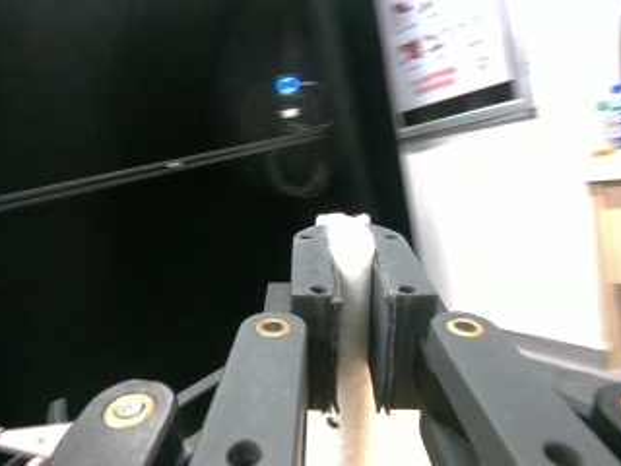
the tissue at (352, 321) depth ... 0.1 meters
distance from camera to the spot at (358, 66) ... 1.6 meters
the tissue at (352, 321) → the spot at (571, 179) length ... 1.5 meters
